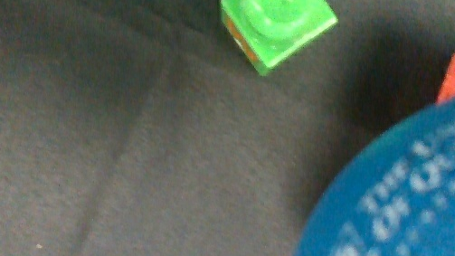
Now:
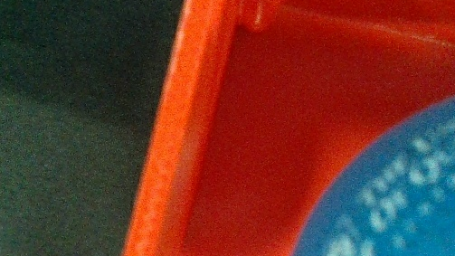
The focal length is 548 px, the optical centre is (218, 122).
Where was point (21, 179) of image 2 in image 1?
[313, 156]
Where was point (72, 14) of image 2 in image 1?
[353, 62]
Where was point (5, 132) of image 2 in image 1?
[306, 128]
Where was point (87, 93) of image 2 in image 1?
[357, 109]
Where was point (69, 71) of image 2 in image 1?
[347, 95]
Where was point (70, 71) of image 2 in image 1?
[348, 95]
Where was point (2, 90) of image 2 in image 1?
[307, 103]
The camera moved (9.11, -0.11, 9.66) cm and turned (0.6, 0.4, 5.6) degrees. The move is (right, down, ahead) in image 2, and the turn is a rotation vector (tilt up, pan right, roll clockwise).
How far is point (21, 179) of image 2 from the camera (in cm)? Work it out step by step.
Same point in image 1: (313, 156)
Lens distortion: small
Without the rotation = (313, 156) rotated by (-0.6, -0.4, -5.6) degrees = (312, 152)
Disparity in x = 312 - 21 = 291 px
Pixels from centre = 312 - 218 = 94 px
Depth = (focal length × move right - pixels from centre × move ahead) / disparity = (548 × 9.11 - 94 × 9.66) / 291 = (4992.28 - 908.04) / 291 = 4084.24 / 291 = 14.0 cm
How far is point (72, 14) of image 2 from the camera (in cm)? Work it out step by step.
Same point in image 1: (353, 62)
Lens distortion: small
Without the rotation = (353, 62) rotated by (-0.6, -0.4, -5.6) degrees = (343, 55)
Disparity in x = 343 - 72 = 271 px
Pixels from centre = 343 - 218 = 125 px
Depth = (focal length × move right - pixels from centre × move ahead) / disparity = (548 × 9.11 - 125 × 9.66) / 271 = (4992.28 - 1207.5) / 271 = 3784.78 / 271 = 14.0 cm
